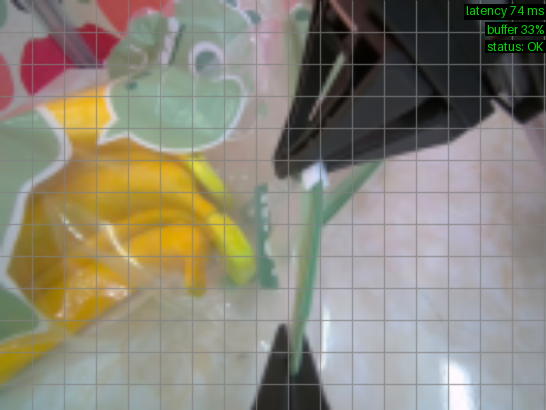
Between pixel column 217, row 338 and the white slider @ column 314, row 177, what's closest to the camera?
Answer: the white slider @ column 314, row 177
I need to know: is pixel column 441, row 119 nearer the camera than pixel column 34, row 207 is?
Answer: yes
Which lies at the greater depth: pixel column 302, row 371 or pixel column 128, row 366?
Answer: pixel column 128, row 366
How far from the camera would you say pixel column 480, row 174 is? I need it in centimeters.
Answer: 19.8 cm
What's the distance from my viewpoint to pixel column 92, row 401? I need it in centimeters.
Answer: 16.7 cm
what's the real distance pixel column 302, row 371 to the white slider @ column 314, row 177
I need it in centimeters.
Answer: 6.6 cm
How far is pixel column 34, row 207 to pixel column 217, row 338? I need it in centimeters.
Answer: 13.0 cm
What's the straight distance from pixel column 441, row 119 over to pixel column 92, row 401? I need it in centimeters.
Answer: 24.3 cm
